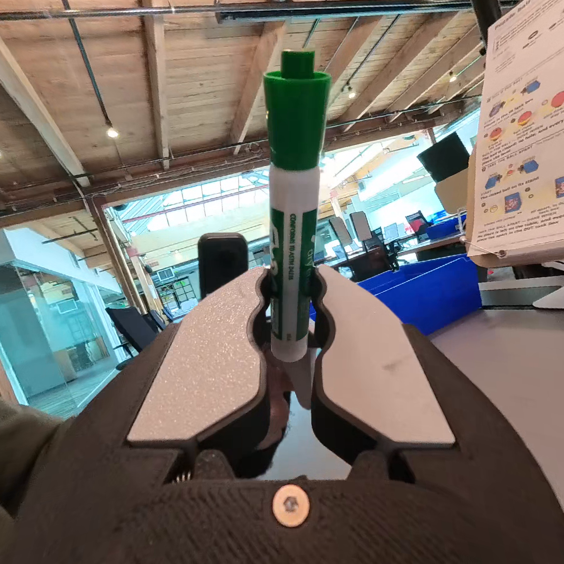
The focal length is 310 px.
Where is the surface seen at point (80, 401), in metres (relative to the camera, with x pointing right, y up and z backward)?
(-2.943, -1.779, -4.599)

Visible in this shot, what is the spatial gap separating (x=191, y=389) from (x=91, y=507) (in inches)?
1.05

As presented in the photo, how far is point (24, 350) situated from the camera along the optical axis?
4.59 m

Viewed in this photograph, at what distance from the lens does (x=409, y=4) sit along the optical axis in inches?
128.44

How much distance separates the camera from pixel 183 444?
0.206 feet

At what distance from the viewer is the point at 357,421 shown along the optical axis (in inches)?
2.58

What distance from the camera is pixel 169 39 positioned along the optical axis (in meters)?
3.19

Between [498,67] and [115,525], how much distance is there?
729 millimetres

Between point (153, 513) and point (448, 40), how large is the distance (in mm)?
6789

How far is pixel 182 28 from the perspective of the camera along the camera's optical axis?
3.13m

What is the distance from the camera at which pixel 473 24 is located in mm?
4760

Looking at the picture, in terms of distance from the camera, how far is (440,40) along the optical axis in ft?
15.95

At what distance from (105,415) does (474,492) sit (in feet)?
0.24

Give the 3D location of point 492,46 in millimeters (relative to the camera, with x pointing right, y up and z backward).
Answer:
(370, 410, -545)

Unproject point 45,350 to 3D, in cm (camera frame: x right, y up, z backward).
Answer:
(-348.2, -103.1, -467.8)

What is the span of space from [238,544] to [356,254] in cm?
399.5

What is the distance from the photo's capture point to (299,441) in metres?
0.35
